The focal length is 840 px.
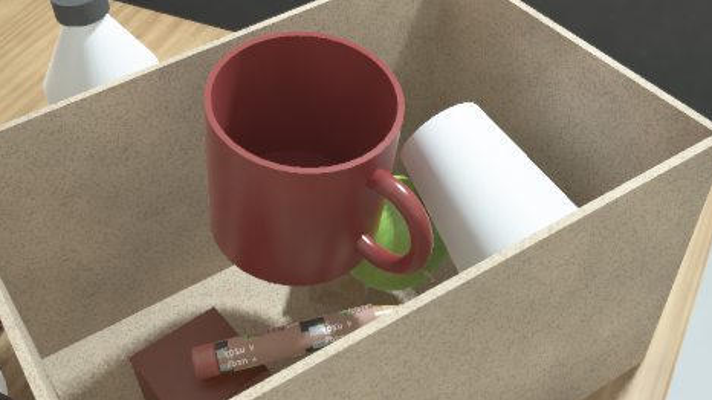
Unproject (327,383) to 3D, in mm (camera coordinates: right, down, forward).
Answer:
(-11, 68, 309)

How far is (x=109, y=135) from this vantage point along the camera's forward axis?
1.409ft

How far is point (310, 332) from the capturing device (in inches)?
16.53

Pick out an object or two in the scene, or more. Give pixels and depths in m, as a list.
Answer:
- mug [306, 125]: 0.452 m
- cup [478, 185]: 0.412 m

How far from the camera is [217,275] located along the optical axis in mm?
543

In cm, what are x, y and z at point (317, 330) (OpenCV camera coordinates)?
(-2.0, 6.5, 42.0)

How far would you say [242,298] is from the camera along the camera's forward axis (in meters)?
0.529

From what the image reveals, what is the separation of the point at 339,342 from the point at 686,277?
31.7 cm

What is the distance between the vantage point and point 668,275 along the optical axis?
0.436m

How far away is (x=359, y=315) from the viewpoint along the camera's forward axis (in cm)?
42.4

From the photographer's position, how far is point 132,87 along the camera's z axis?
42.1cm

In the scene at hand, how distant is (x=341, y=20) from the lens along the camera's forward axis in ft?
1.562
